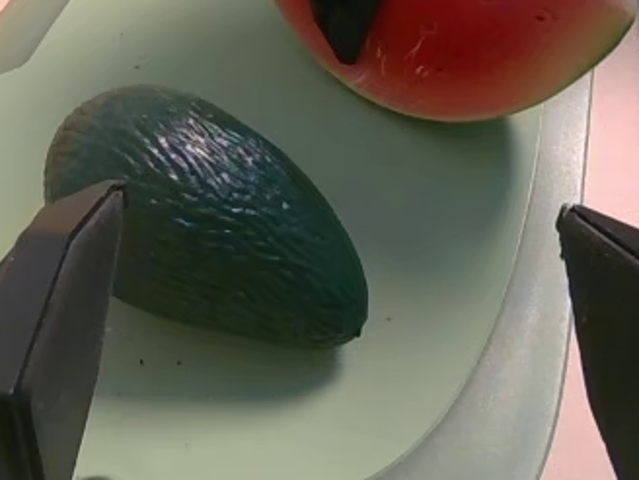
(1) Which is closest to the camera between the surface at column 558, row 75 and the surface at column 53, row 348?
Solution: surface at column 53, row 348
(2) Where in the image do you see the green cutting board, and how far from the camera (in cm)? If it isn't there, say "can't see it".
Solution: column 240, row 432, 19.6 cm
